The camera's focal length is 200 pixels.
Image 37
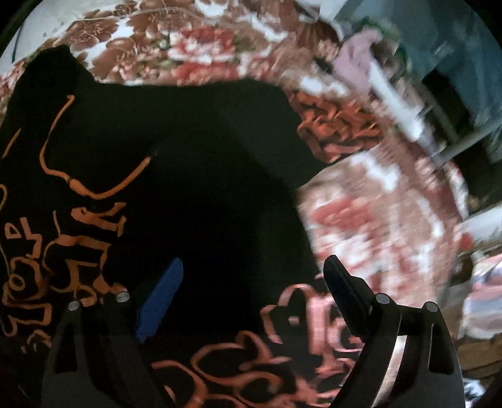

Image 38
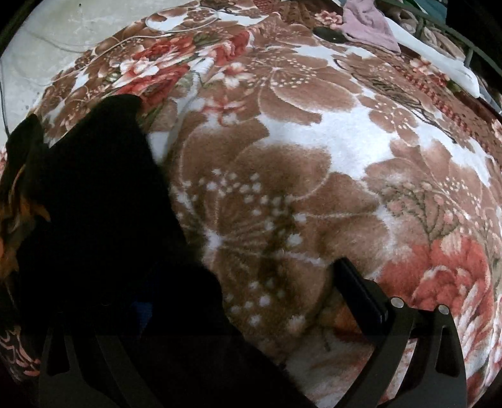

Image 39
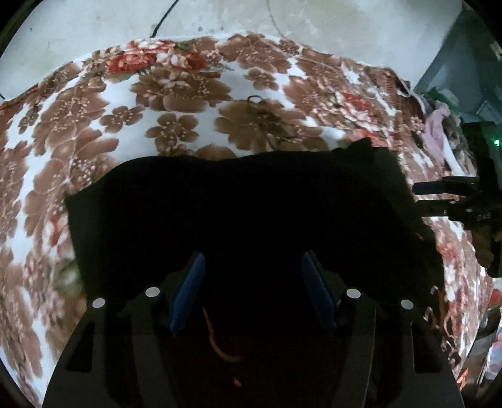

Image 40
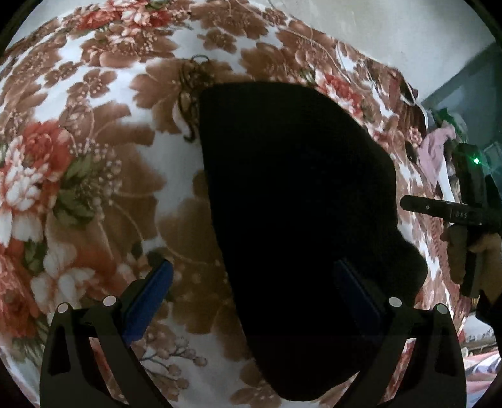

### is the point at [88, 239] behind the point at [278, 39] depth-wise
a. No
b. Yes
a

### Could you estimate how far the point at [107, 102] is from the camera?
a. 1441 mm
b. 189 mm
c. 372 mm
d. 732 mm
b

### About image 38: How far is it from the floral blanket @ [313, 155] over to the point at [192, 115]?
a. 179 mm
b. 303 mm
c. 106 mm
c

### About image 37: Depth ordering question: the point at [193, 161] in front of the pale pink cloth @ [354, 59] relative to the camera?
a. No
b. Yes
b

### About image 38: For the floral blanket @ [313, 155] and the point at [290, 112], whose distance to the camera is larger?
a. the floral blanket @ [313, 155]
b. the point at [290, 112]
b

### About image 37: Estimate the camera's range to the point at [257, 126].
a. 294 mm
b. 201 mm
a

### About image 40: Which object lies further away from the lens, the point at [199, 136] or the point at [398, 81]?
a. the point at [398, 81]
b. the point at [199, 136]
a

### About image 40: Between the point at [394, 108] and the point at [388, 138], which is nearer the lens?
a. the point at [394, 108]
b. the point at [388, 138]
b

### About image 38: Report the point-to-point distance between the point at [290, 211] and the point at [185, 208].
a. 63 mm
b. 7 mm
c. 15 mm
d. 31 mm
a

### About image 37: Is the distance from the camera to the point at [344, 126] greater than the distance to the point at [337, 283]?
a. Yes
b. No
a

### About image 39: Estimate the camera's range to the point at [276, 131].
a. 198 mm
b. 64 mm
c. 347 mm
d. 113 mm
c

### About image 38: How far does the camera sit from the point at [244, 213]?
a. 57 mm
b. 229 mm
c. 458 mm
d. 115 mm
d

